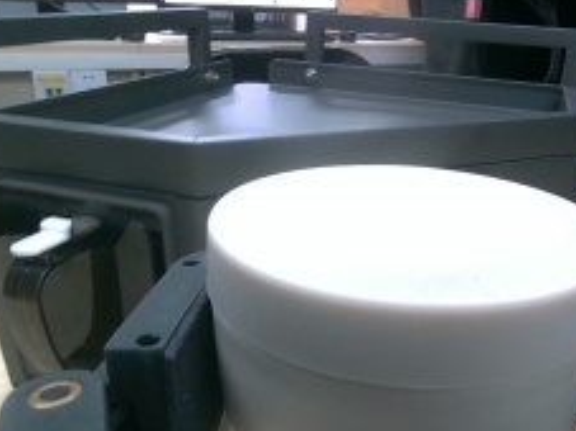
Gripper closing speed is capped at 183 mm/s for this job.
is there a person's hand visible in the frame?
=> No, no hand visible.
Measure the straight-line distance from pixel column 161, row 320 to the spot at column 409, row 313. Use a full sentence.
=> The distance of pixel column 161, row 320 from the spot at column 409, row 313 is about 3.7 centimeters.
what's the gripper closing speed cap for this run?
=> The gripper closing speed is capped at 183 mm/s.
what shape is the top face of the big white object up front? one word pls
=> Round
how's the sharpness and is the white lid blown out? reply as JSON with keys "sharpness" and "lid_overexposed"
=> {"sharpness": "soft", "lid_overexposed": true}
